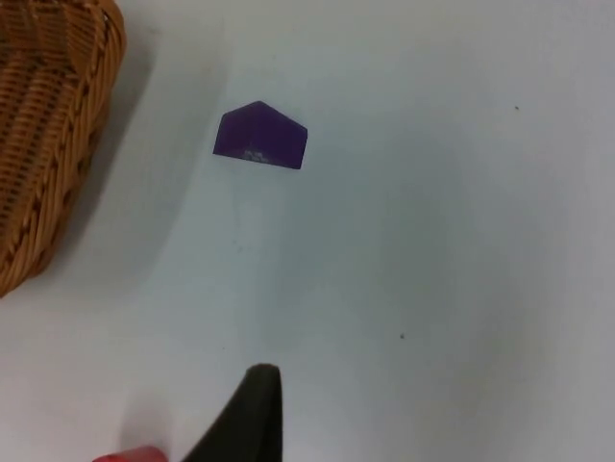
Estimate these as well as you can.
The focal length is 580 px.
### How far should the jaws open to grab the purple block (cm)?
3.5

### Depth estimate for the basket, please. Give it in cm.
37.8

### How far apart are the basket seen at (62, 47) and the purple block seen at (255, 134) in real space, point to point (cm)?
13.9

### How far does the purple block extend at its longest (cm)?
5.7

